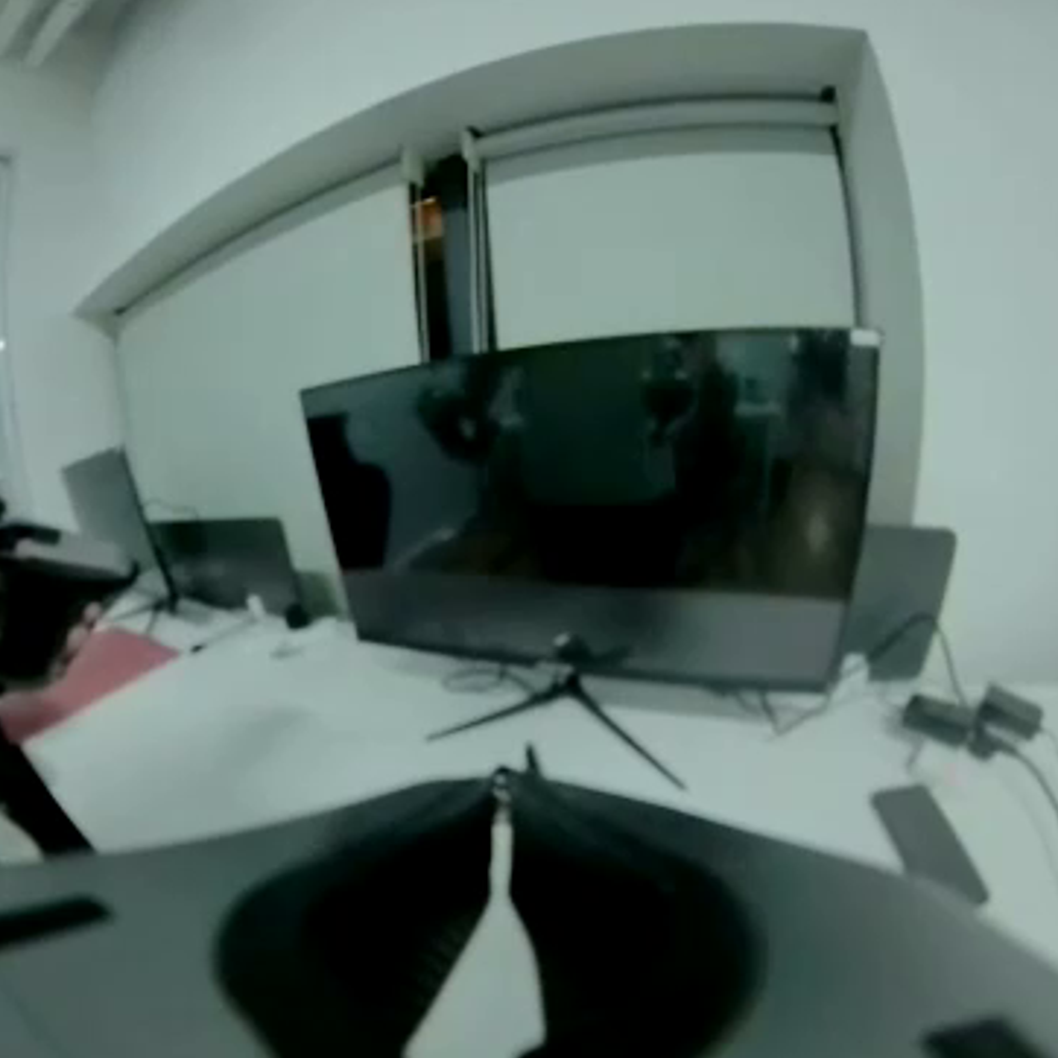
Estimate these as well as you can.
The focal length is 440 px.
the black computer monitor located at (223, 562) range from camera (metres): 0.978
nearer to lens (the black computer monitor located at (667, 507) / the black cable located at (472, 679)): black computer monitor
